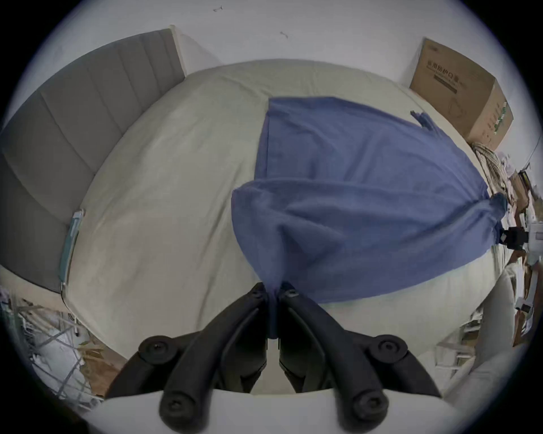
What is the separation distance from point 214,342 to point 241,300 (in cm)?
3.5

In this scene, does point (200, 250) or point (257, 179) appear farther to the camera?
point (257, 179)

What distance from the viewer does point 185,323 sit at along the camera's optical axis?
0.376 ft

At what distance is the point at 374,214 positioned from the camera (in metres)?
0.156

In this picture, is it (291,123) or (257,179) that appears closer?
(257,179)

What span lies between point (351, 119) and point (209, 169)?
26.8 cm

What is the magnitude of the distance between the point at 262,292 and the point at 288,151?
17.7 cm

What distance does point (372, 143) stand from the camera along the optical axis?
0.705ft

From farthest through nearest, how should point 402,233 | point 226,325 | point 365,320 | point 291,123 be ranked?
point 291,123 → point 402,233 → point 365,320 → point 226,325

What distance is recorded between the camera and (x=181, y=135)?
0.248 m

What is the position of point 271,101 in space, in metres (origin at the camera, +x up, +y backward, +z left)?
(0.240, -0.274, 0.000)

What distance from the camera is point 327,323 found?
6.1cm

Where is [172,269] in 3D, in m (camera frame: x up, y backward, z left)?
(-0.053, -0.139, 0.102)

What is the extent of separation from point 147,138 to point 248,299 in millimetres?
398

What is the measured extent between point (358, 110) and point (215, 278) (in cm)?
38.9

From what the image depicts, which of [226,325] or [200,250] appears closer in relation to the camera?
[226,325]

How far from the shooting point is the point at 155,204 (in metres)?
0.177

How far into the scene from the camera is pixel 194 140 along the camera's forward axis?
234 mm

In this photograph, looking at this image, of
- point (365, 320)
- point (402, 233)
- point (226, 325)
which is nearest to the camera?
point (226, 325)

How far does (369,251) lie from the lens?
0.143m

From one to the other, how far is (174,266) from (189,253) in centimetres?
2.3

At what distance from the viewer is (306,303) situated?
0.079 m

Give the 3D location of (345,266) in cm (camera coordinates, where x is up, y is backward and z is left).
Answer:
(-4.6, -13.8, -6.9)
